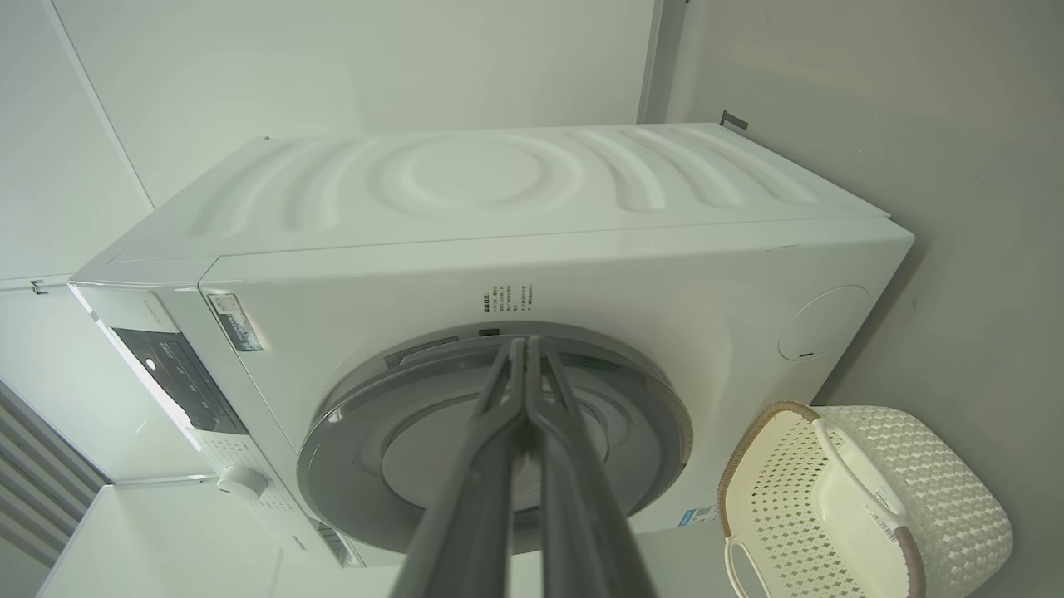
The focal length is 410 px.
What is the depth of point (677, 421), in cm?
46.5
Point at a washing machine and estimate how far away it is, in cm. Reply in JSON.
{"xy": [308, 301], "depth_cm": 34.8}
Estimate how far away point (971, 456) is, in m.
0.390
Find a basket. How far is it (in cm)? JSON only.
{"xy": [815, 526], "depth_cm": 57.5}
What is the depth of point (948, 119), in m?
0.400
